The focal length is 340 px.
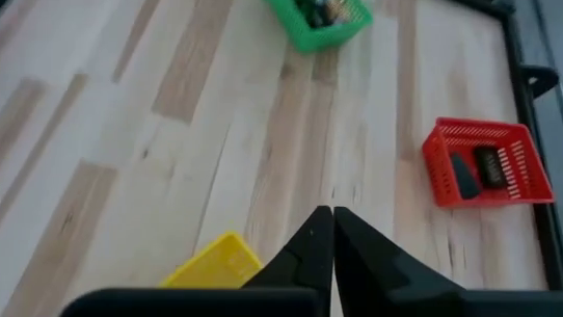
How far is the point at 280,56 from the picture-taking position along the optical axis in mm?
470

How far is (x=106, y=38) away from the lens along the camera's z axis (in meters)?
0.415

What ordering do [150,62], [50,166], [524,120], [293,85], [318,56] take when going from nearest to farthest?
[50,166] → [150,62] → [293,85] → [318,56] → [524,120]

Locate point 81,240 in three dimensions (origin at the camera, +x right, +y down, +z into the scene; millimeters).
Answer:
(-184, 76, 320)

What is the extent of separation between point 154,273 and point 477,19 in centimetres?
69.8

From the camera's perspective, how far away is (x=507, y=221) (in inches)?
17.65

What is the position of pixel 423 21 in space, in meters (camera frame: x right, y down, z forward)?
(0.252, -0.243, 0.585)

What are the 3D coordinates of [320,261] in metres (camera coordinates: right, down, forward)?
(0.008, 0.021, 0.068)

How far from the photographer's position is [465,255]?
41.1 centimetres

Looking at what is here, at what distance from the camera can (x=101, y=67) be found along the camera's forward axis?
39.8 cm

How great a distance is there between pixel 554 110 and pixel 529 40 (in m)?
0.599

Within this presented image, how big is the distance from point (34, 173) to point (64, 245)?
0.079 metres

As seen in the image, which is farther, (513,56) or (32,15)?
(513,56)

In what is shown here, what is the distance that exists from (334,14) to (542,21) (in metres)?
2.829

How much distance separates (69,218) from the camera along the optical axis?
325 millimetres

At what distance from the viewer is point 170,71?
1.370 feet

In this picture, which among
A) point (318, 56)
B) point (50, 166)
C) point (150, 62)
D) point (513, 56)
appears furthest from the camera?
point (513, 56)

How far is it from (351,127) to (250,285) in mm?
407

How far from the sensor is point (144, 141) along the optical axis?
1.225ft

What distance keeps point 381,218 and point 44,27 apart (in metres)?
0.452

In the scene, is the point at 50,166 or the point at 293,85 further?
the point at 293,85

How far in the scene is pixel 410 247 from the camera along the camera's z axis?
0.397m
